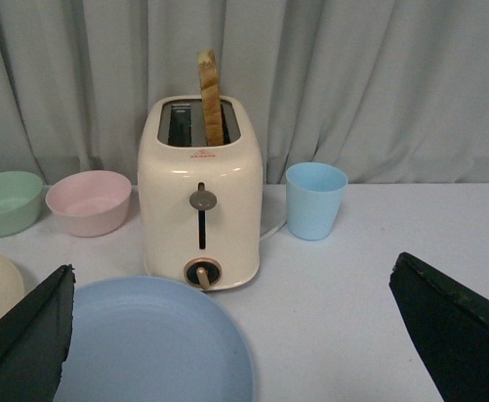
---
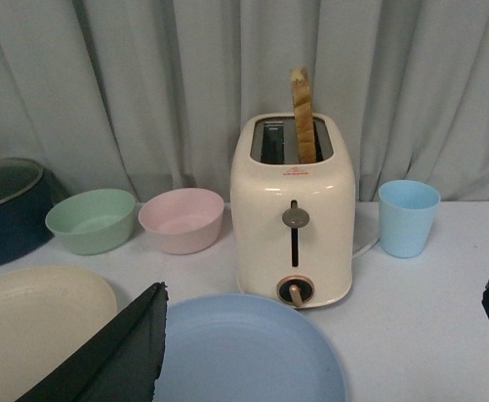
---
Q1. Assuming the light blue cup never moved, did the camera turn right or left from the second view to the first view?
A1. right

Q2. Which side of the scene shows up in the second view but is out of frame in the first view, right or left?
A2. left

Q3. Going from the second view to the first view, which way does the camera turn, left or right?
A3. right

